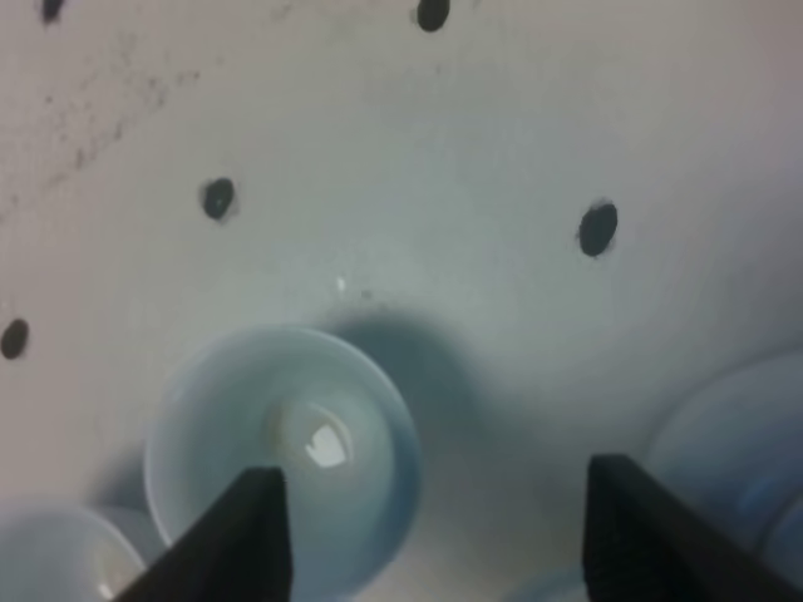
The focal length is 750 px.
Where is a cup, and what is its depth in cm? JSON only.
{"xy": [289, 398], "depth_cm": 18.1}
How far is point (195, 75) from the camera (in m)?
0.199
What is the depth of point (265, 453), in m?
0.182
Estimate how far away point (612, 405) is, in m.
0.180
